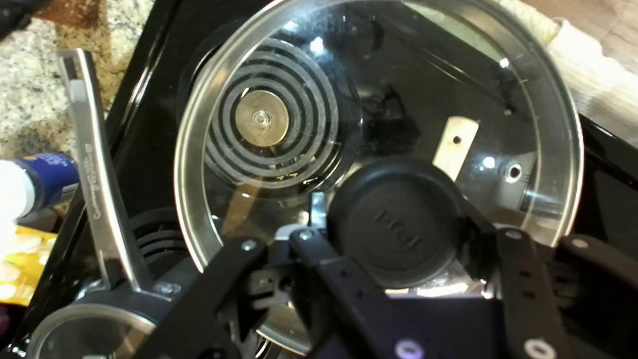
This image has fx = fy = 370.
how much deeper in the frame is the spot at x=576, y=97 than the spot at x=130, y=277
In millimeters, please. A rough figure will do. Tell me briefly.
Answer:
91mm.
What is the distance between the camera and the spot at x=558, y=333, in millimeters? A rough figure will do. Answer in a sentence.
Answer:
Its depth is about 73mm.
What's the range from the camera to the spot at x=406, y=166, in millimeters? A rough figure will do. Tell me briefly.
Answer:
148mm, roughly.
